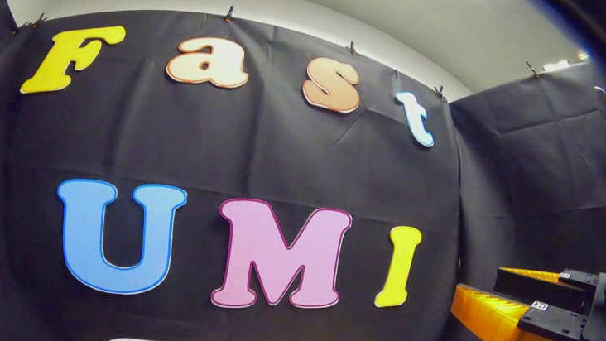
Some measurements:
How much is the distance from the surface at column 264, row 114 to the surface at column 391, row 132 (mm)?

429 millimeters.

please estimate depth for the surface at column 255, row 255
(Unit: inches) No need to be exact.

24 inches.

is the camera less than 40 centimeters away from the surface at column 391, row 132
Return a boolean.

False

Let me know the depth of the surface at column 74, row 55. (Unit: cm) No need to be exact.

51 centimeters.

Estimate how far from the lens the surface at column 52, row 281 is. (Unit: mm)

380 millimeters.

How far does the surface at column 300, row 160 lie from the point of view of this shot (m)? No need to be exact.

0.71 meters.

